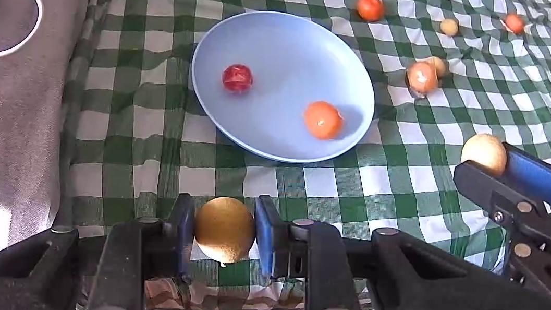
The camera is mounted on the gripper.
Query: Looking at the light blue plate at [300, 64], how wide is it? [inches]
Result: Roughly 7.8 inches.
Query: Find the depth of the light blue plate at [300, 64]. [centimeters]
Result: Roughly 43.9 centimeters.
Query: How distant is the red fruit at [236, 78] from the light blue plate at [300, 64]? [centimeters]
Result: Roughly 9.4 centimeters.
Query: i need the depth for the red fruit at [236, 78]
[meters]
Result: Roughly 0.386 meters.
